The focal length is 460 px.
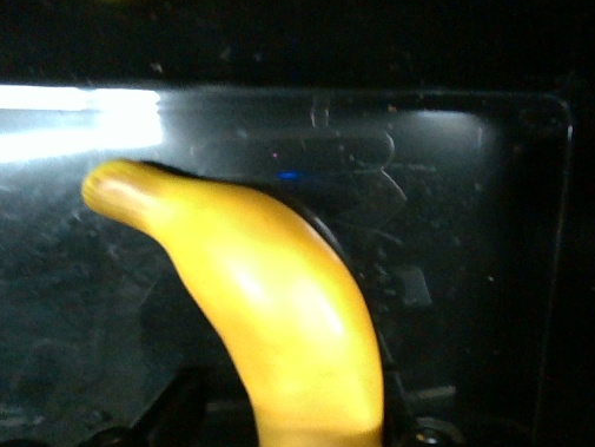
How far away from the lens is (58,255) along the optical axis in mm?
143

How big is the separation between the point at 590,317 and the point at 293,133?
0.338 ft

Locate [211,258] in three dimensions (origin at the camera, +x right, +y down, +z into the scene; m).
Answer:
(-0.020, 0.008, 0.108)

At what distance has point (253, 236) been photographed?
107mm

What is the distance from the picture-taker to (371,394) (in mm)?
109

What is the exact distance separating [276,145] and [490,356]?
0.314 feet

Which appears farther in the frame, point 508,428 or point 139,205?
point 508,428

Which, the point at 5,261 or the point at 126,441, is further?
the point at 5,261

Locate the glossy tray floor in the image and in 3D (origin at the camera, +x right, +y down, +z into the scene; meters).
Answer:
(463, 245), at (0.051, 0.007, 0.139)

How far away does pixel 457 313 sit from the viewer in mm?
142

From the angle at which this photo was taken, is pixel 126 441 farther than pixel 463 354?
No

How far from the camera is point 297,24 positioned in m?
0.119

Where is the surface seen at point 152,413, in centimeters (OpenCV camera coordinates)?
(-4.1, 5.4, 12.9)

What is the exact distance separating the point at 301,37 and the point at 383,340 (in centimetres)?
9.3

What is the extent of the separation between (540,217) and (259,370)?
0.316ft

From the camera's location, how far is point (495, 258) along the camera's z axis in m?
0.140

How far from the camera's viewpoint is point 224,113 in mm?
135

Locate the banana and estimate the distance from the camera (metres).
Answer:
(276,315), 0.103 metres

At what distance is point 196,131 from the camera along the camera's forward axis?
0.450ft
